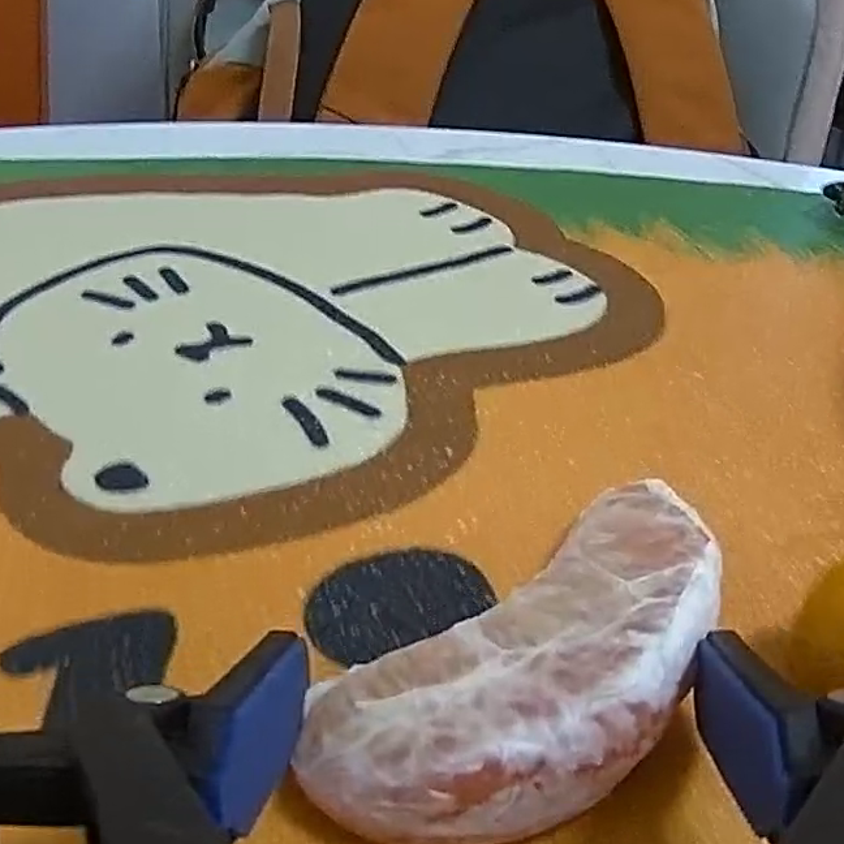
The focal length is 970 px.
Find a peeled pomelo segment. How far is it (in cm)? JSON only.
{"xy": [515, 701], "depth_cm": 13.1}
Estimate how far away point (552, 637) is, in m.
0.140
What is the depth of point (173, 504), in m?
0.197
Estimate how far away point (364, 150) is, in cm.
34.5
